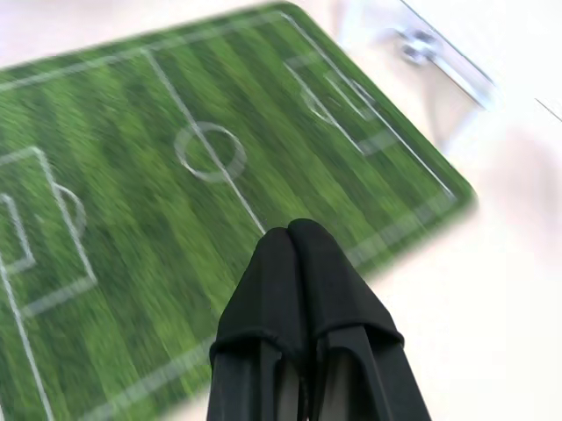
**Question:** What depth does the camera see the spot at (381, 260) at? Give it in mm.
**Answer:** About 168 millimetres.

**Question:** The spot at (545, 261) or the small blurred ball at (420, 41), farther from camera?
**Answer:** Farther: the small blurred ball at (420, 41)

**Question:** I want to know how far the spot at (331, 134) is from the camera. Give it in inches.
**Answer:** I'd say 8.0 inches.

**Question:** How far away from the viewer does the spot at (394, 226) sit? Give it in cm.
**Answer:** That's 17.7 centimetres.

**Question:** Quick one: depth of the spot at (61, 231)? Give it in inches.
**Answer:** That's 6.2 inches.

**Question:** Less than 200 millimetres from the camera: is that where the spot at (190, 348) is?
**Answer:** yes

